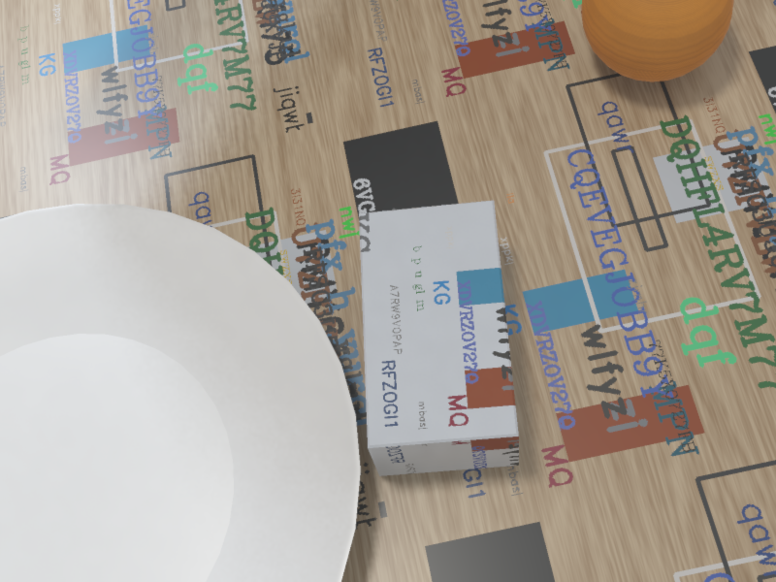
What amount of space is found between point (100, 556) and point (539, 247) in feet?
0.737

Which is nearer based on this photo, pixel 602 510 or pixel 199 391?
pixel 602 510

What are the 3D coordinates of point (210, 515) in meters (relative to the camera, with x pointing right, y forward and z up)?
(-0.071, 0.427, -0.090)

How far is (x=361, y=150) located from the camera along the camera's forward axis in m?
0.501

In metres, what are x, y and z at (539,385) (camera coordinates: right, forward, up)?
(0.063, 0.440, -0.039)

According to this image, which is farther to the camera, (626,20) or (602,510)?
(626,20)

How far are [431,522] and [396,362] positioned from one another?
66mm

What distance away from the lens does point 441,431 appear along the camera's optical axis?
1.299 ft

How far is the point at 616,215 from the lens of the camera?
471 millimetres

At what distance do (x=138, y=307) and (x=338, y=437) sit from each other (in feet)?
0.380

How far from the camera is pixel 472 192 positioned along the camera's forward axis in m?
0.484

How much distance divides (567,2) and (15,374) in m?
0.316

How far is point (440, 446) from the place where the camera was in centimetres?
39.9

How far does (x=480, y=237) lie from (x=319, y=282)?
8.2 centimetres

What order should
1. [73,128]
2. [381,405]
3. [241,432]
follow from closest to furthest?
[381,405]
[241,432]
[73,128]

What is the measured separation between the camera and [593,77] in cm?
50.5

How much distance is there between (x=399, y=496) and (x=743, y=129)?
8.98 inches

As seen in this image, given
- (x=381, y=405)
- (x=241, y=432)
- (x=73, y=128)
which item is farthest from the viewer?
(x=73, y=128)

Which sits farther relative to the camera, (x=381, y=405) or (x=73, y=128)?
(x=73, y=128)

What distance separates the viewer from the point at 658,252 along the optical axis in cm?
46.0

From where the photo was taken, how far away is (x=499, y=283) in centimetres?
42.0

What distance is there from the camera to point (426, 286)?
0.423 m

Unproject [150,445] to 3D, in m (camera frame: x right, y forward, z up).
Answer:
(-0.099, 0.443, -0.064)
